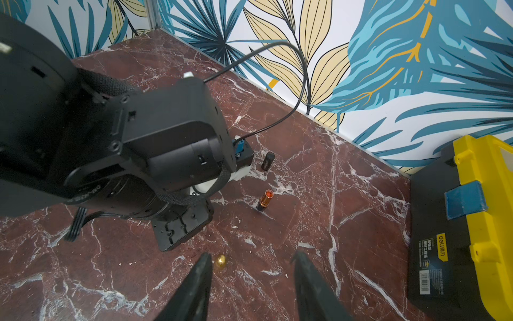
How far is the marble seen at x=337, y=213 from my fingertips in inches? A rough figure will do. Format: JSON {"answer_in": 15}
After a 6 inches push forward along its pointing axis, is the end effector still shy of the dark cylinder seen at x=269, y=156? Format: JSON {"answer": true}
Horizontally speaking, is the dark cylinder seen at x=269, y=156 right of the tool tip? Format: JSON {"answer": true}
